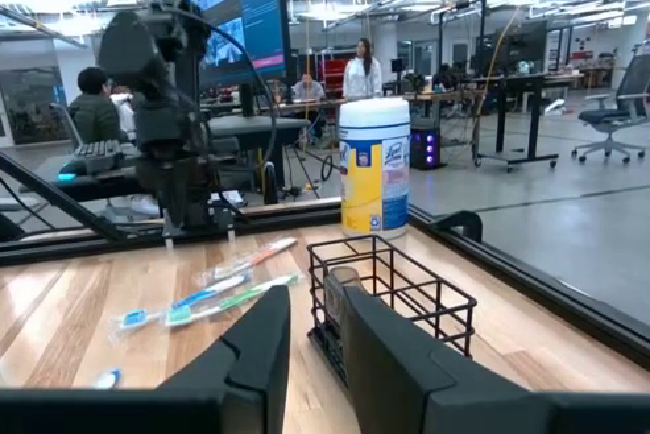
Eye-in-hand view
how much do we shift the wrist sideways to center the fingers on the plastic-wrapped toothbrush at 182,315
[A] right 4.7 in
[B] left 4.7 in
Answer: B
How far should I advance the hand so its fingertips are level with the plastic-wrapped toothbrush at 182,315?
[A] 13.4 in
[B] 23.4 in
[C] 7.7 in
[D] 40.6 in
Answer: A
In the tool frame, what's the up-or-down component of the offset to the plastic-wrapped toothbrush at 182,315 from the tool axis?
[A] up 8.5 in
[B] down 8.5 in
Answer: B
